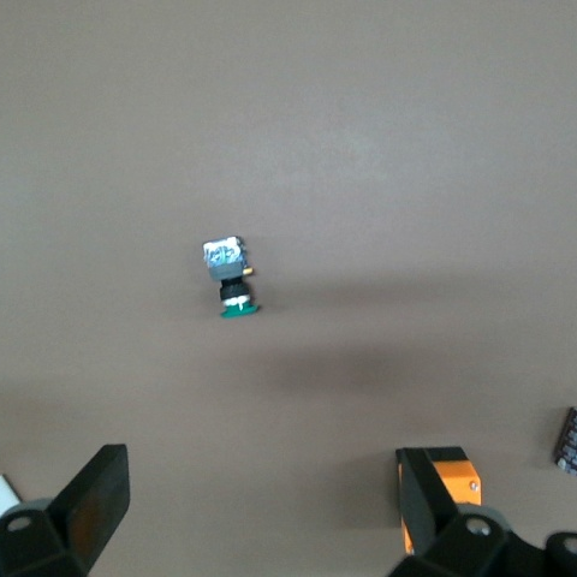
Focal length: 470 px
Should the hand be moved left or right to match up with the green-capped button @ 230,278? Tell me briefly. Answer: My answer: left.
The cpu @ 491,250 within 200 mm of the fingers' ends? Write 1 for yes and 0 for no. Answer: I can't find the cpu in this picture.
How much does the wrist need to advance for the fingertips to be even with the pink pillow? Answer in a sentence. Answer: There isn't a pink pillow in this view.
